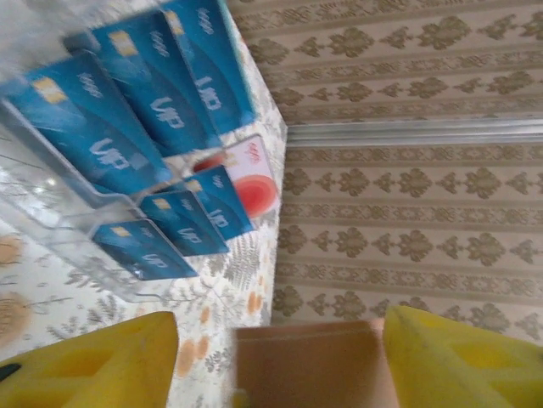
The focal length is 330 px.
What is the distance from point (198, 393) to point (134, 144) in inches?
13.40

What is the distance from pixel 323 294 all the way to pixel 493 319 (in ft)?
1.087

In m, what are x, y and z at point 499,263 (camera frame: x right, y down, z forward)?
(0.452, 0.117, 0.657)

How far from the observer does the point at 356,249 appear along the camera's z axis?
0.737 meters

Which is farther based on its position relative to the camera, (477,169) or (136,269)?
(477,169)

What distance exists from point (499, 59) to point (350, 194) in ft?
1.220

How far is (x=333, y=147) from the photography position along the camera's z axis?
812mm

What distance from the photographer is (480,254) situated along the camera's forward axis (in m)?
0.670

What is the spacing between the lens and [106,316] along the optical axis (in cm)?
25.1

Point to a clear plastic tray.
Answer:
(51, 213)

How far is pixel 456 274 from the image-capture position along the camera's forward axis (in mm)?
672

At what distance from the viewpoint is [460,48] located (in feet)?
1.672

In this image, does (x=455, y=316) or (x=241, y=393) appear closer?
(x=241, y=393)

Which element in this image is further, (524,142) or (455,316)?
(524,142)

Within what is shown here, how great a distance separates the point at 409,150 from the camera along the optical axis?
76.2cm

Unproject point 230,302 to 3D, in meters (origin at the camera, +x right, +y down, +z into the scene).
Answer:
(-0.065, 0.143, 0.486)

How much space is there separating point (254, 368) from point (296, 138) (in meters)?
0.758

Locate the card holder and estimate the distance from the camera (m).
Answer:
[310, 365], 0.093 m

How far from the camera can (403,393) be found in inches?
3.19
